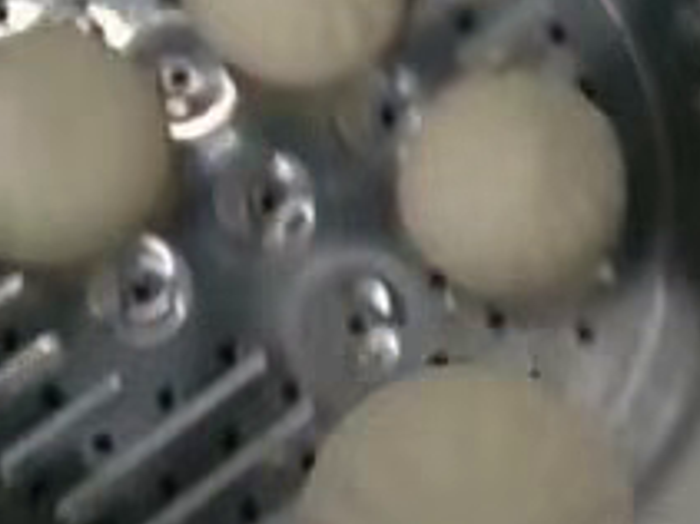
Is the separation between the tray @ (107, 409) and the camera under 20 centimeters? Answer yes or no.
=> No.
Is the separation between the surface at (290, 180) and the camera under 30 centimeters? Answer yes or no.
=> No.
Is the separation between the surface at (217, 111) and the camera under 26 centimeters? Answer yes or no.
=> No.
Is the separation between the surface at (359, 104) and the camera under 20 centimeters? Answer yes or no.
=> No.
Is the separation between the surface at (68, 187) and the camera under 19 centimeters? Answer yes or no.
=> No.
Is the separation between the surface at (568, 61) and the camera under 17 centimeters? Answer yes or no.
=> No.
